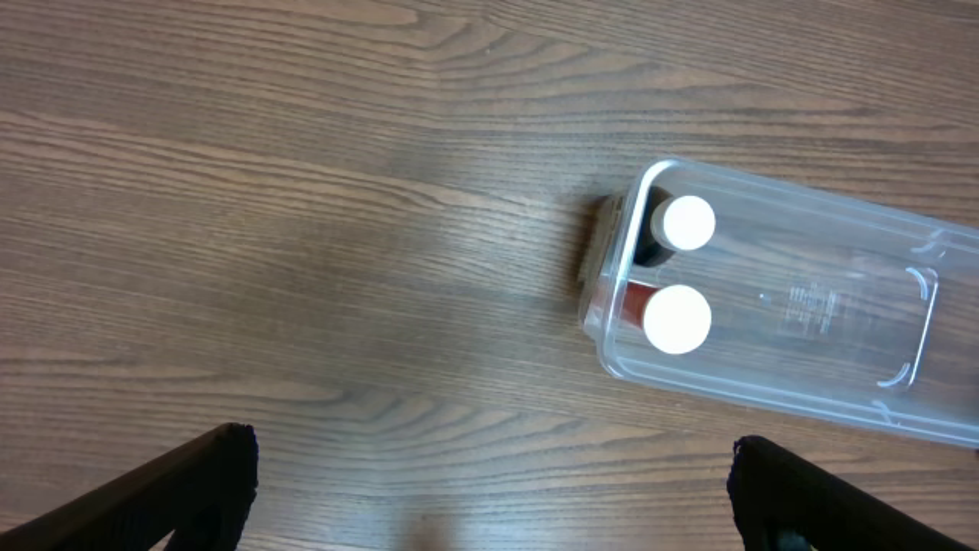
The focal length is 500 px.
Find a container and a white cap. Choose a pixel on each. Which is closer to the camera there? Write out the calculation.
Container: pixel (834, 277), depth ~ 40.4 cm
White cap: pixel (678, 308), depth ~ 24.6 cm
Comparison: 24.6 < 40.4
Closer: white cap
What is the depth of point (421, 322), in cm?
37.4
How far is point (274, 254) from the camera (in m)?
0.360
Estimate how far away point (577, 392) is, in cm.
38.9
